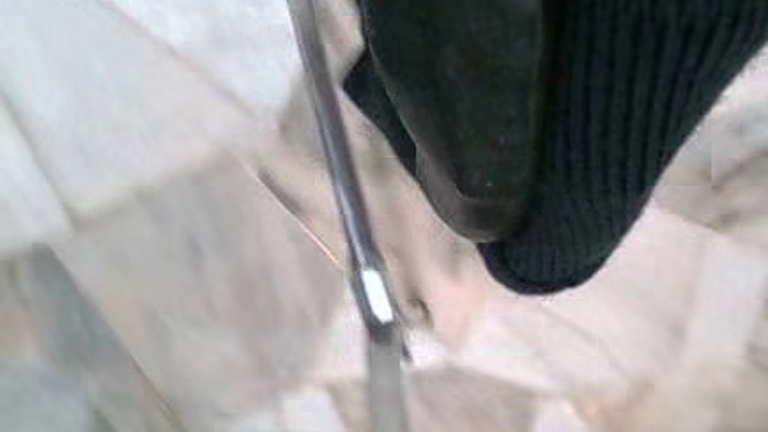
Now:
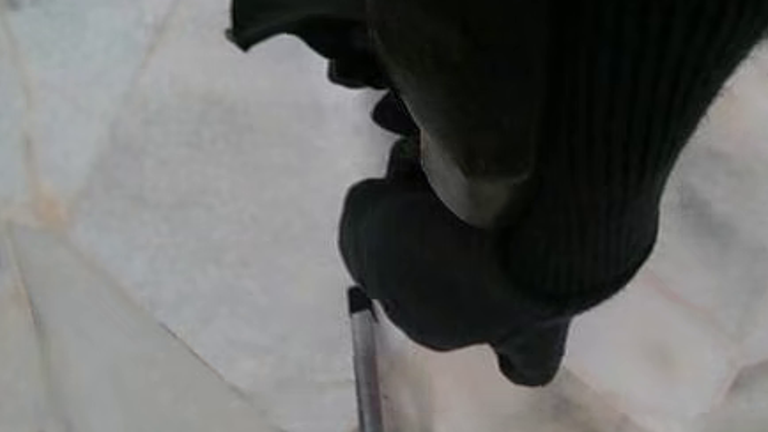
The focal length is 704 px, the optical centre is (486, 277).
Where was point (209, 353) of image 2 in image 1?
[135, 10]
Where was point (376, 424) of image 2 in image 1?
[319, 59]
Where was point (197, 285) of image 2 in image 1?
out of view
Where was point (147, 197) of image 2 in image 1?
out of view
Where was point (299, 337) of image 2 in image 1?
out of view
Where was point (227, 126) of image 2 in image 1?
out of view
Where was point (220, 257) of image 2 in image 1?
out of view
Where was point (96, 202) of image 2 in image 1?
out of view
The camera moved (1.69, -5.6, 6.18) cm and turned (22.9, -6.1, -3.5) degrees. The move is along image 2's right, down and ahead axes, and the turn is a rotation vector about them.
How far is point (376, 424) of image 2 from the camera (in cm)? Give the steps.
Same point in image 1: (319, 59)
Lens distortion: small
Corrected for the turn = (319, 59) rotated by (-22.9, 6.1, 3.5) degrees = (407, 342)
Disparity in y = 342 - 424 = -82 px
Pixels from centre = 342 - 277 = 65 px
Depth = (focal length × move down - pixels from centre × move ahead) / disparity = (704 × (-5.6) - 65 × 6.18) / (-82) = (-3942.4 - 401.7) / (-82) = -4344.1 / (-82) = 53.0 cm
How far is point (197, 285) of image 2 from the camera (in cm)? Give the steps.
Same point in image 1: out of view, so can't triangulate
Estimated depth ≈ 62.4 cm
